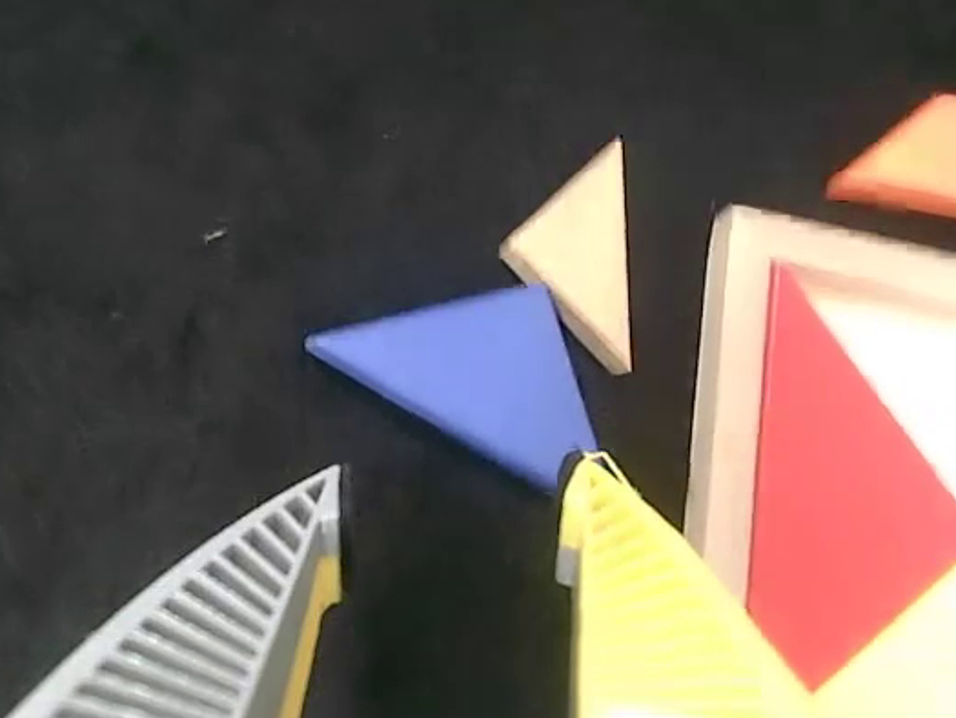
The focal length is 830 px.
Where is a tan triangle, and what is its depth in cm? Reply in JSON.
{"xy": [567, 248], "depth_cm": 16.5}
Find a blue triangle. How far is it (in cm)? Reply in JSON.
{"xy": [478, 365], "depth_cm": 15.5}
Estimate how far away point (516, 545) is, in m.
0.158
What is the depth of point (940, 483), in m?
0.168
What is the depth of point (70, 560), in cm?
14.4
